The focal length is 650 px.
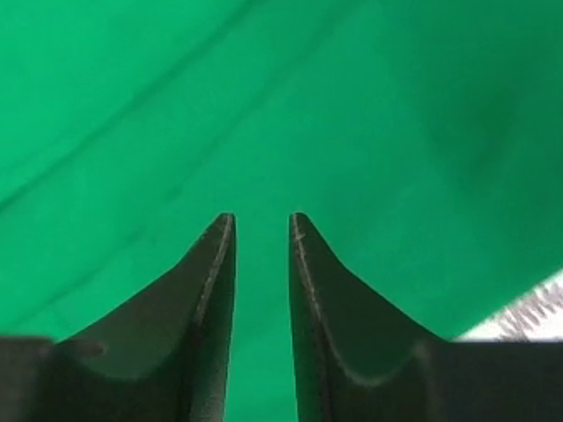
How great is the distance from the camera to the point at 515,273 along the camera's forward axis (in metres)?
0.23

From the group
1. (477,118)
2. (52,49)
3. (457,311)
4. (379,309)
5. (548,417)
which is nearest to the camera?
(548,417)

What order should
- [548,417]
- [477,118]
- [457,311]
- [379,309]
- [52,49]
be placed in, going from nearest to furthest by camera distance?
[548,417] < [379,309] < [477,118] < [457,311] < [52,49]

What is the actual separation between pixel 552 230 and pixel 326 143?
82 millimetres

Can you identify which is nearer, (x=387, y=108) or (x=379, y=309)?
(x=379, y=309)

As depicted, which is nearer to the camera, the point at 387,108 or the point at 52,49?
the point at 387,108

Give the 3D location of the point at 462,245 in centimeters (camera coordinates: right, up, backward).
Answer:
(6.3, -1.2, -23.2)

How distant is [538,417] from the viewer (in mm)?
33

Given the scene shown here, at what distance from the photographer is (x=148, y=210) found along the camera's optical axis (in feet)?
0.91

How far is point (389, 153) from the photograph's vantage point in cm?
23.3

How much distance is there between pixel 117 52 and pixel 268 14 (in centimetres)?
7.0

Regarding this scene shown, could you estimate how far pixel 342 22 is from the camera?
0.23m

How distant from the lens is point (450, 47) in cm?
21.5

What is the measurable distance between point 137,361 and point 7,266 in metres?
0.27

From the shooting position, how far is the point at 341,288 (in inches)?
3.97

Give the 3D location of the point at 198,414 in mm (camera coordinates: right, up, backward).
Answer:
(-9, -22, -74)

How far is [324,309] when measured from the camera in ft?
0.30

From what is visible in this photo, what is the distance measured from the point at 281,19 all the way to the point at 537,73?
0.09 metres

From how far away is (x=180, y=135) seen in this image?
0.26m

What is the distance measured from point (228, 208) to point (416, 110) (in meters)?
0.09

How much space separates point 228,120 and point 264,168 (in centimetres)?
2.4

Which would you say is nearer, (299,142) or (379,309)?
(379,309)

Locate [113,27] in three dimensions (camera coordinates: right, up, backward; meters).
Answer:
(-0.069, 0.076, -0.261)
